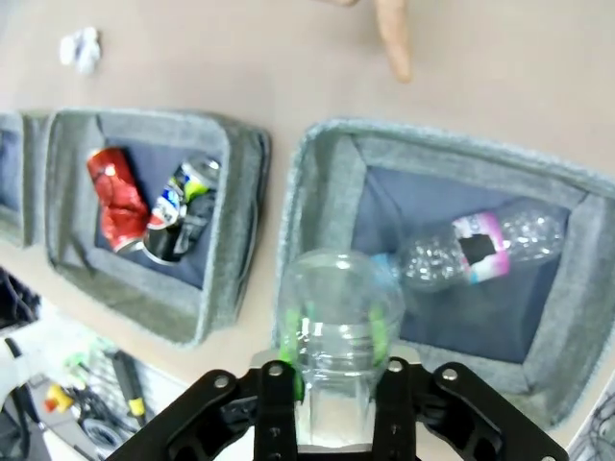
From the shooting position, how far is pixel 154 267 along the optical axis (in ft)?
1.358

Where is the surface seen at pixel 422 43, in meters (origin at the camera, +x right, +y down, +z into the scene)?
(0.110, -0.185, 0.285)

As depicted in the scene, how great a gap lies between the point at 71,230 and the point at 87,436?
2.147 feet

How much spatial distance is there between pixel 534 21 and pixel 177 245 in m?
0.438

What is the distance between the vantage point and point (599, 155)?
0.814ft

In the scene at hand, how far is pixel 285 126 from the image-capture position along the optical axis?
339mm

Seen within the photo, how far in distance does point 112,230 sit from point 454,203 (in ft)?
1.190

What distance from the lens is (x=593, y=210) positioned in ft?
0.802

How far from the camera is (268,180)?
353mm

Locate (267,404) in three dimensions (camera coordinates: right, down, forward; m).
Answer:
(-0.011, 0.049, 0.096)

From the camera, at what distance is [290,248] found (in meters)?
0.272

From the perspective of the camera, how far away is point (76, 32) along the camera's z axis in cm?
41.4

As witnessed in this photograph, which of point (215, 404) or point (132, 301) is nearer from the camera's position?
point (215, 404)

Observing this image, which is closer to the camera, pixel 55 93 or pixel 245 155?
pixel 245 155

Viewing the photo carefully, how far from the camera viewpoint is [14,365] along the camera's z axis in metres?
0.517

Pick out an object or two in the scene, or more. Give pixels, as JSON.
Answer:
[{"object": "clear plastic cup", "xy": [336, 316]}]

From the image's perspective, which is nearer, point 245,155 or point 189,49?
point 245,155

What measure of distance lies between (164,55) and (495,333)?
485mm
